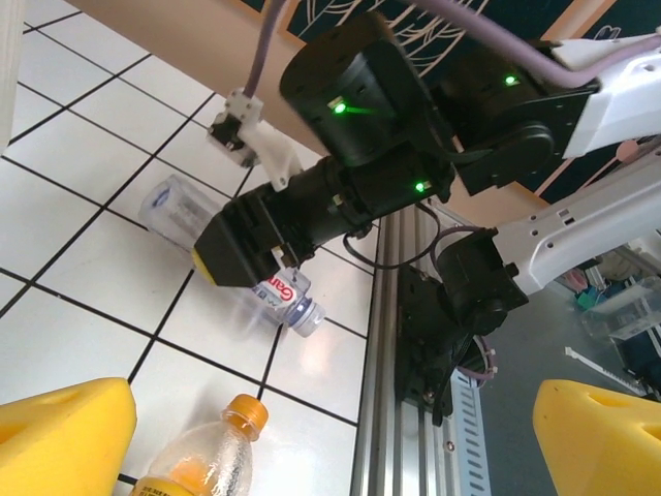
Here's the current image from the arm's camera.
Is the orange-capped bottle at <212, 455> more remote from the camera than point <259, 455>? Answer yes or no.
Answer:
no
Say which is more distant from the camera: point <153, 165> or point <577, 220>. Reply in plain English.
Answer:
Probably point <153, 165>.
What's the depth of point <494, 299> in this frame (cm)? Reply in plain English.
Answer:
It's 39.4 cm away.
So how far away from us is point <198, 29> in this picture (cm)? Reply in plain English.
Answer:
It's about 60.5 cm away.
